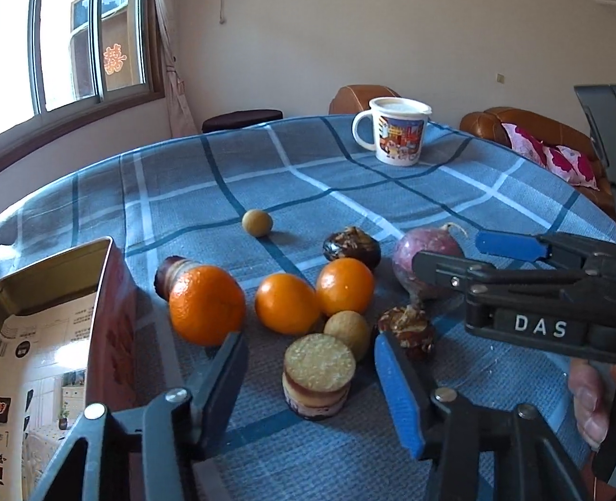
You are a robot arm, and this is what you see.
Operator: From the camera's point of view, is the spot at <211, 380> or the spot at <309, 360> farther away?
Robot: The spot at <309, 360>
Operator: From the camera's point of view, is the spot at <310, 125> or the spot at <553, 181> farther away?
Robot: The spot at <310, 125>
Operator: From the camera's point of view, is the spot at <412, 166> or the spot at <461, 105> farther away?
Robot: The spot at <461, 105>
Operator: What is the depth value of the spot at <360, 62>?
Robot: 202.4 cm
Operator: what's the real distance the spot at <553, 181> to the spot at <461, 105>
Robot: 247.7 cm
Operator: Straight-line distance, the spot at <310, 125> to the spot at <211, 380>?
Robot: 45.2 cm
